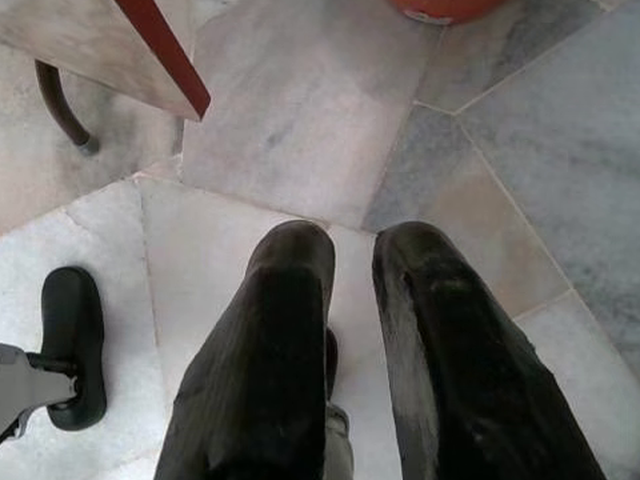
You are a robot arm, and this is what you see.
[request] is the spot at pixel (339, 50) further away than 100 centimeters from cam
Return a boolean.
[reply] False
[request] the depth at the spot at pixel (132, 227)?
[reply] Approximately 66.4 centimeters.
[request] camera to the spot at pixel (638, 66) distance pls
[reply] Approximately 66.0 centimeters.
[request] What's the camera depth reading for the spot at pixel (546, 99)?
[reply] Approximately 65.8 centimeters.
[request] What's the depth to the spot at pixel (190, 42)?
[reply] Approximately 66.3 centimeters.
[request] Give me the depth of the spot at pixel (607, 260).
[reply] Approximately 65.8 centimeters.
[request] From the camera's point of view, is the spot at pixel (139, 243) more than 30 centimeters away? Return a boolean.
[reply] True
